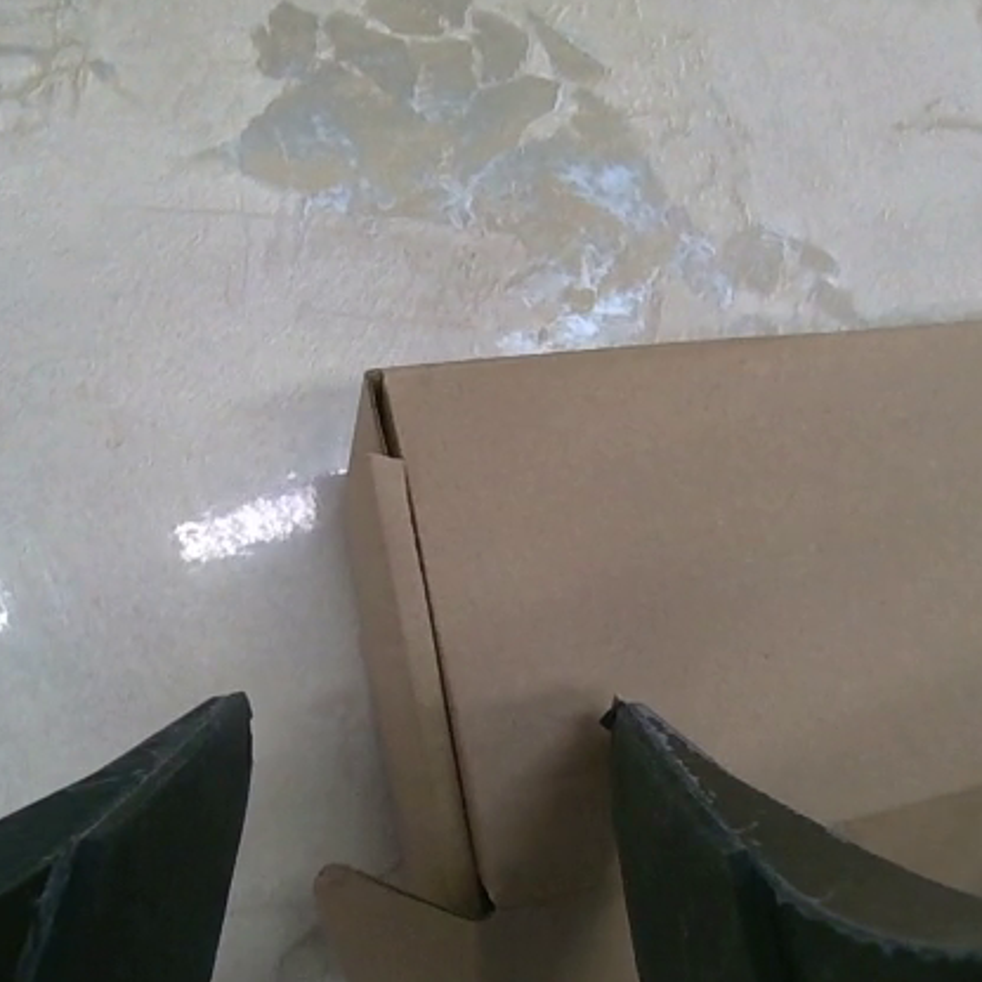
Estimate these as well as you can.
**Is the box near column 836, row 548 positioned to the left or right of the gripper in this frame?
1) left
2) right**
2

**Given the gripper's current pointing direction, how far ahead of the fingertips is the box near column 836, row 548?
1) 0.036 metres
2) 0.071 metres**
1

